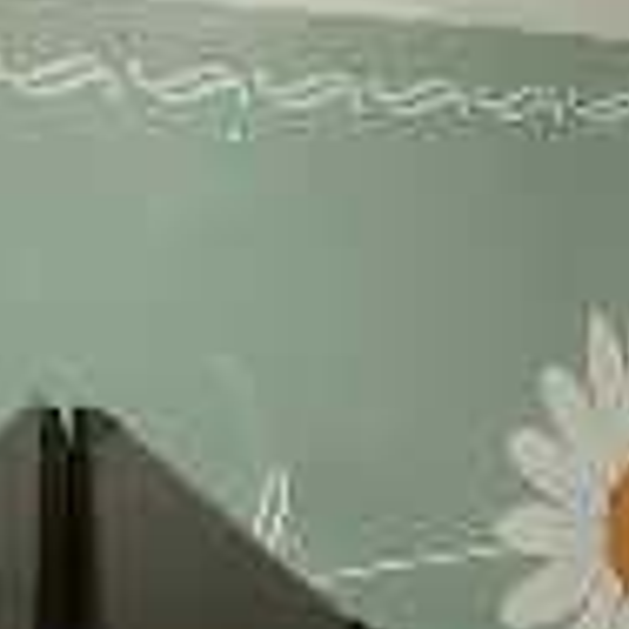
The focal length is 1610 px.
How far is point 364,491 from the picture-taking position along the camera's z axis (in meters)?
0.398

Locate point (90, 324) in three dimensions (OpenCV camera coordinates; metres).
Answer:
(-0.048, 0.002, 0.346)

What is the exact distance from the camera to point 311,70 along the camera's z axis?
1.265ft

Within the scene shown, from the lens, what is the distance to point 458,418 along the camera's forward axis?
419 millimetres

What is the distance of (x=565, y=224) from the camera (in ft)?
1.453

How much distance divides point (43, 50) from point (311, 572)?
13.8 cm

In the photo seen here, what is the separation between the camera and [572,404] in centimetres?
44.6

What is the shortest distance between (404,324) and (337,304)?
0.074ft

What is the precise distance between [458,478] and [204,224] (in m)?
0.102

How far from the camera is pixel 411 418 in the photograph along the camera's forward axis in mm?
409

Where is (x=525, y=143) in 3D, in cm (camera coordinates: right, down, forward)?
(5.5, -4.5, 43.2)

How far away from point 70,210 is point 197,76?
0.152 feet

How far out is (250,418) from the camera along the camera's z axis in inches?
14.76

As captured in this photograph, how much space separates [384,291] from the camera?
1.321 ft

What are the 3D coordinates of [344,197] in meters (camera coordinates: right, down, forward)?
(0.007, -0.028, 0.394)

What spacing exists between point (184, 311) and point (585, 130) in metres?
0.141

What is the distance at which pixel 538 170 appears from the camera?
436 mm

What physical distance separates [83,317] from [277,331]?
54 mm
